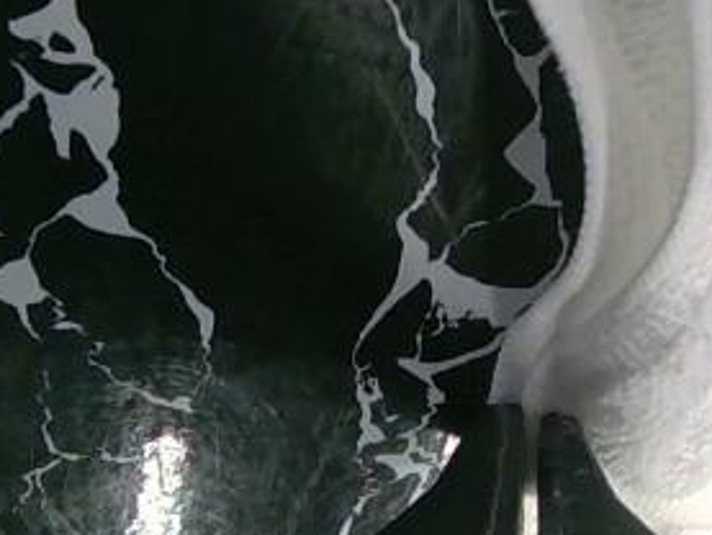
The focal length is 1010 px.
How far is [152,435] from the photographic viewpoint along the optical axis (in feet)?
0.434

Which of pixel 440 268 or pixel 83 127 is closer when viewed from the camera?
pixel 83 127

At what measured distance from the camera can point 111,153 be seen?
11.1cm

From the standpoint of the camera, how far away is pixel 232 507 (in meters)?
0.143

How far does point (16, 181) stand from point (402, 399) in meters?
0.058

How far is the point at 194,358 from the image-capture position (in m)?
0.128

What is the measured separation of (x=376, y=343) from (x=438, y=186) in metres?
0.024

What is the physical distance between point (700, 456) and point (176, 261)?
90 millimetres

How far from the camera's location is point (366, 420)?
0.142m

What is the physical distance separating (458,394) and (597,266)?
0.091 feet

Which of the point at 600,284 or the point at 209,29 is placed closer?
the point at 209,29

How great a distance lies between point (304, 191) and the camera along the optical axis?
120 mm

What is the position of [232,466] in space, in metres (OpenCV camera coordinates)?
(-0.016, 0.027, 0.139)

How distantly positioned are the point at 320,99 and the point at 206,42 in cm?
1.4

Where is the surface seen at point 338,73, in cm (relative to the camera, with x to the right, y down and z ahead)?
(-0.2, -2.1, 11.4)

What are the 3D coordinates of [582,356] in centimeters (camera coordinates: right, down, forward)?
(3.2, 1.3, 14.0)

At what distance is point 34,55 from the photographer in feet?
0.342

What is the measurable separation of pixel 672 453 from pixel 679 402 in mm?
11

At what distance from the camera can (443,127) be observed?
12.1 cm

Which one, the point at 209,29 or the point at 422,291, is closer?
the point at 209,29

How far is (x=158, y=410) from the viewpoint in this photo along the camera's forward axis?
0.130 metres
